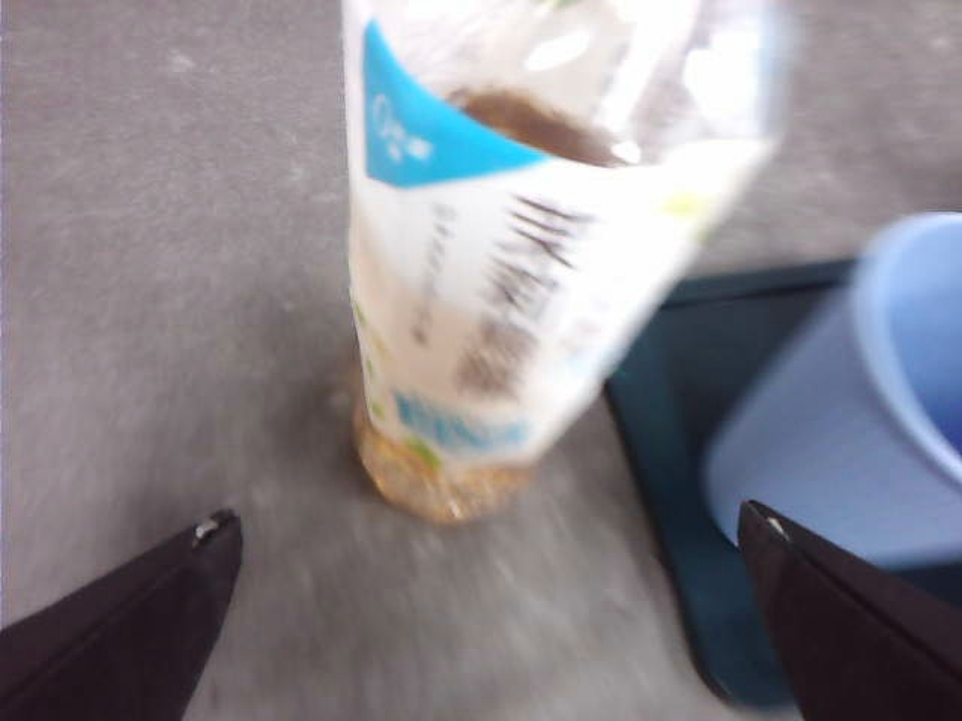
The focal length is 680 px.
In the eye-in-hand camera, the up/down gap between the gripper's aim and the bottle is 4.8 cm up.
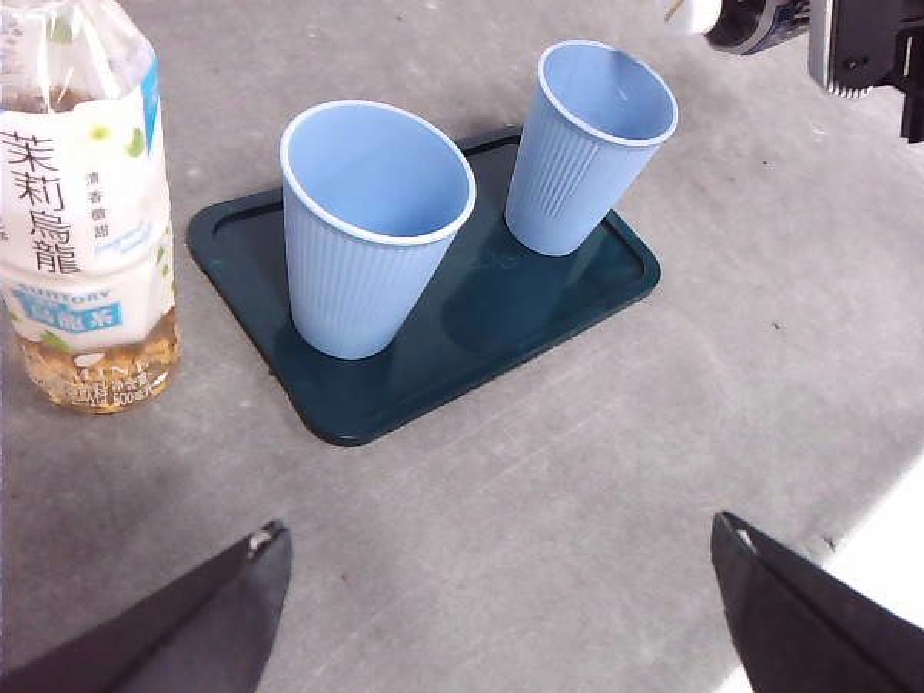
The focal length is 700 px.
In the eye-in-hand camera, the up/down gap between the gripper's aim and the bottle located at <86, 234> is 3.2 cm up.
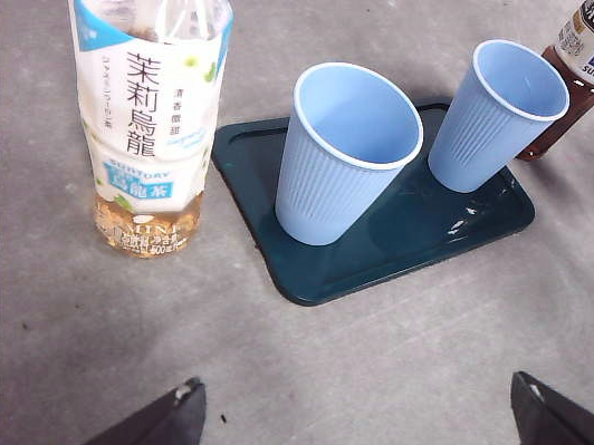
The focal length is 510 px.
In the eye-in-hand camera, the up/down gap between the gripper's aim and the bottle located at <149, 55> is 7.9 cm up.
